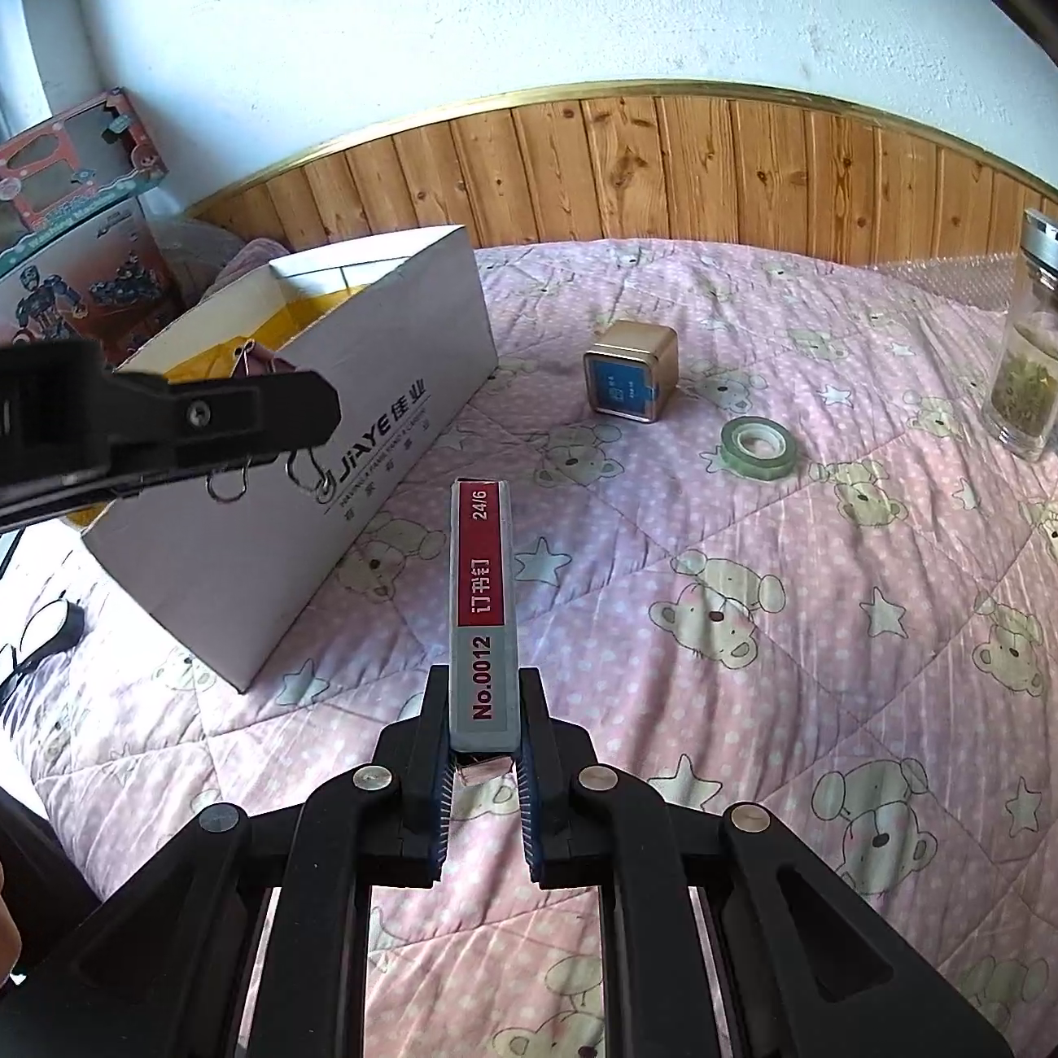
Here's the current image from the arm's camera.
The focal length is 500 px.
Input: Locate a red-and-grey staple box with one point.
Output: 481,603
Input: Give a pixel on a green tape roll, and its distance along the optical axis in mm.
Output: 759,444, 264 mm
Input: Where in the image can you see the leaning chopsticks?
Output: Leaning chopsticks not found
